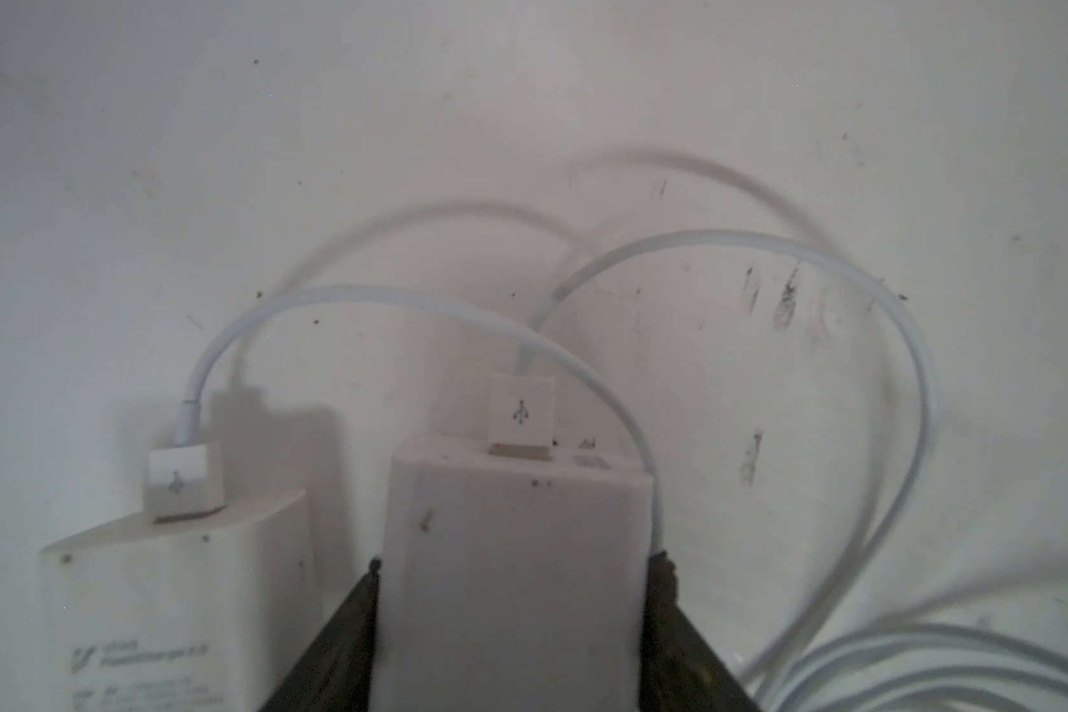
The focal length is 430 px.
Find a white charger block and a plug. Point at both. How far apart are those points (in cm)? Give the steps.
White charger block: pixel (512, 593), depth ≈ 7.5 cm
Plug: pixel (183, 493), depth ≈ 9.5 cm
Gap in the image plane ≈ 7.3 cm
Depth gap = 9.5 - 7.5 = 2.0 cm
Distance = sqrt(gap in the image plane^2 + depth gap^2) = sqrt(7.3^2 + 2.0^2) = 7.6 cm
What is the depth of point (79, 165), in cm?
11.3
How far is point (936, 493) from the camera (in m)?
0.103
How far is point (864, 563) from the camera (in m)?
0.102
